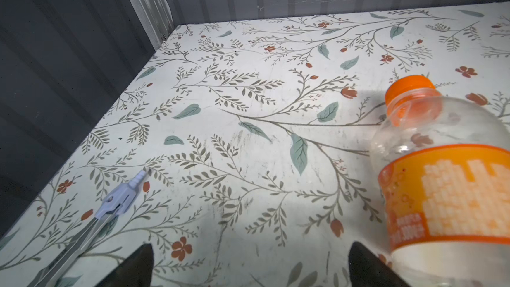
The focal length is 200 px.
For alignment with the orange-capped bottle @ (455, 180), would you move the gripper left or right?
right
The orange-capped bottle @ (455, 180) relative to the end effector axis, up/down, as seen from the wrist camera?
up 3.5 centimetres
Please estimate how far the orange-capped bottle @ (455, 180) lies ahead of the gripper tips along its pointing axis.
0.8 centimetres
